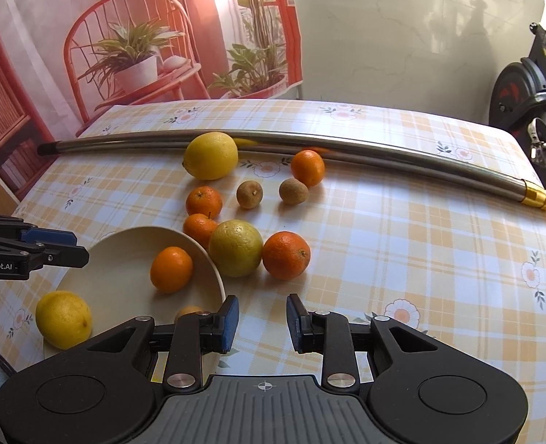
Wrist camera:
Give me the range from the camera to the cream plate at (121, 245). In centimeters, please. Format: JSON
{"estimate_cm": 24.9}
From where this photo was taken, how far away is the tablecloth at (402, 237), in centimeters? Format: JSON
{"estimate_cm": 23.7}
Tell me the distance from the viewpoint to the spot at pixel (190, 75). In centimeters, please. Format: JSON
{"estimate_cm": 79.7}
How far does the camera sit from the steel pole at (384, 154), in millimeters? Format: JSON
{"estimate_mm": 281}
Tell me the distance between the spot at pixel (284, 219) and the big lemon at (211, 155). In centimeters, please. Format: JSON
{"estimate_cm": 10.7}
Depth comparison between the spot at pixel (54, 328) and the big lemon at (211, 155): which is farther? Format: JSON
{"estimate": "big lemon at (211, 155)"}
